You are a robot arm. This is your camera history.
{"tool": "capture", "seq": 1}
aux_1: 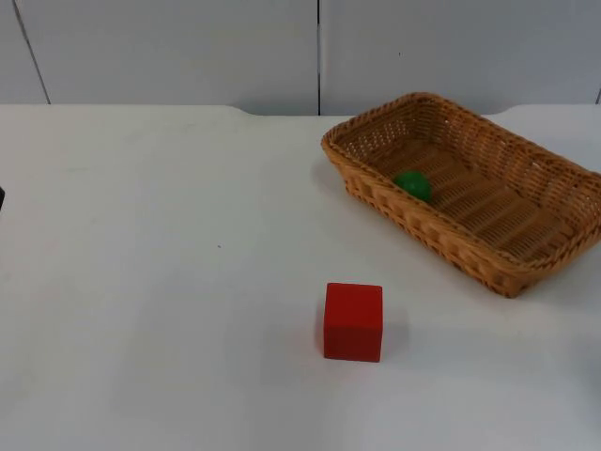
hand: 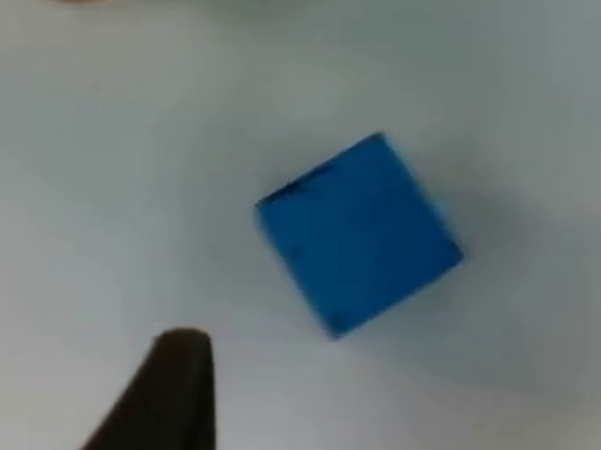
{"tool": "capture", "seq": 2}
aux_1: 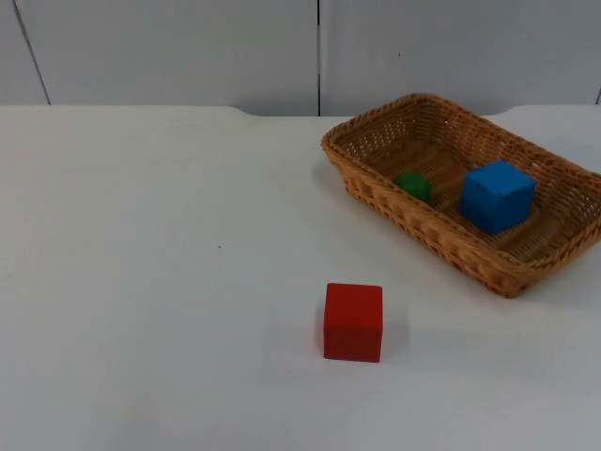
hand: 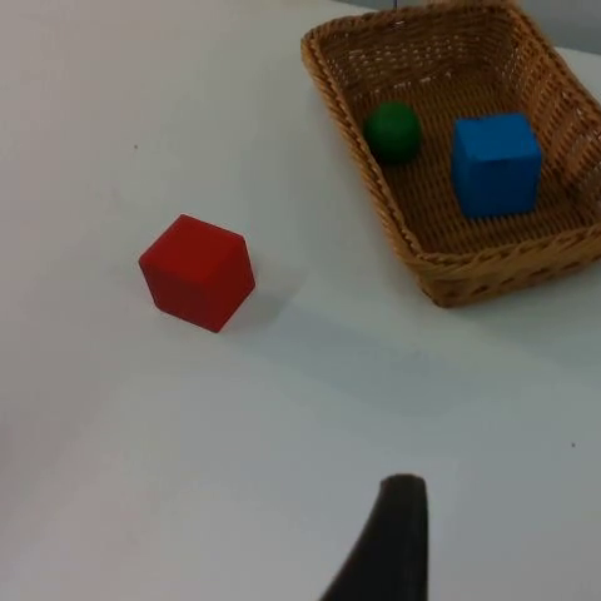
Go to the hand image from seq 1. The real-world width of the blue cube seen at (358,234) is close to 50 mm.
